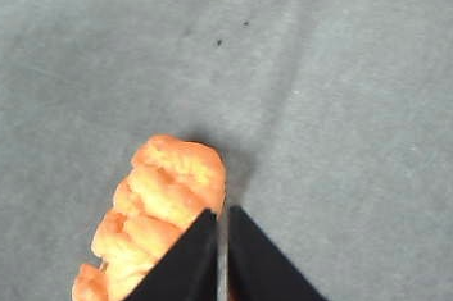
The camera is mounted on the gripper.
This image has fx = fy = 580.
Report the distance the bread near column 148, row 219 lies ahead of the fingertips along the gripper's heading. 152 mm
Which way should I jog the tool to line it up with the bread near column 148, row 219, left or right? left
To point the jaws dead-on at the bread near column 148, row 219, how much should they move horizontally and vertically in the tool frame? left: 38 mm, down: 101 mm
